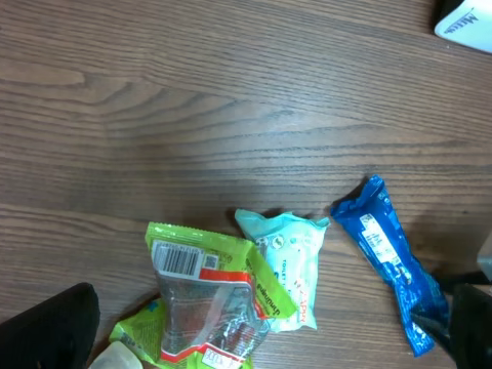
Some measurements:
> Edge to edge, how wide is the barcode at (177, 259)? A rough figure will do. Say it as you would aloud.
two centimetres
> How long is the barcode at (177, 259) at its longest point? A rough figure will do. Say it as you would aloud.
three centimetres
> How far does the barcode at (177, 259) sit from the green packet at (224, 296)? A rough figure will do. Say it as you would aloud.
five centimetres
